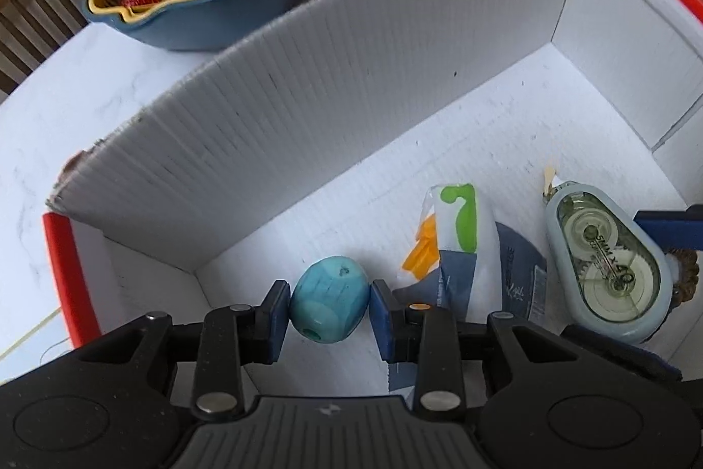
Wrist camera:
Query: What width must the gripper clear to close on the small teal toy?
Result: 0.03 m
